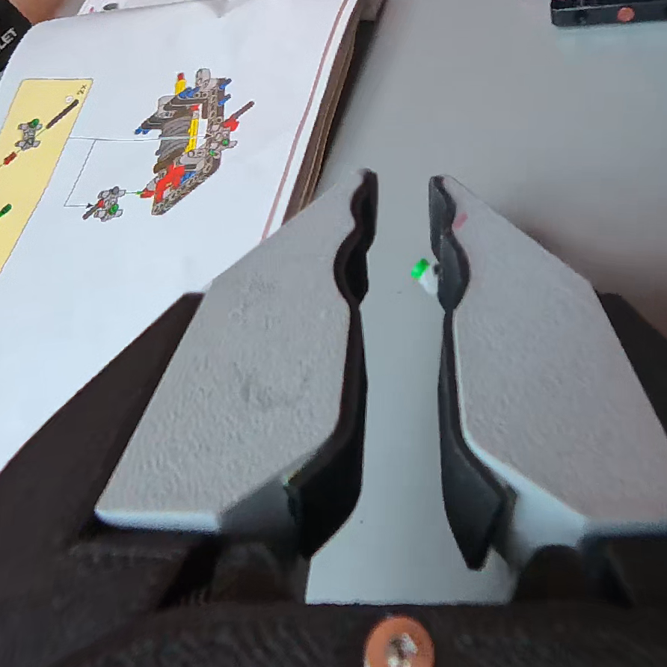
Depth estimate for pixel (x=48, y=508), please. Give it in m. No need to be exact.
0.07 m.

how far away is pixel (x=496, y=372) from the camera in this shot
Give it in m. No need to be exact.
0.08 m.

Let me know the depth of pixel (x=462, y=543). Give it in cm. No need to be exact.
15 cm.

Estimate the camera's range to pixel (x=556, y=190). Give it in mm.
187 mm.

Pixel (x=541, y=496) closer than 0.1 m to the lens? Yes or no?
Yes.

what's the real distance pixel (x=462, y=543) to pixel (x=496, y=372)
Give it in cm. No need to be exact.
8 cm.

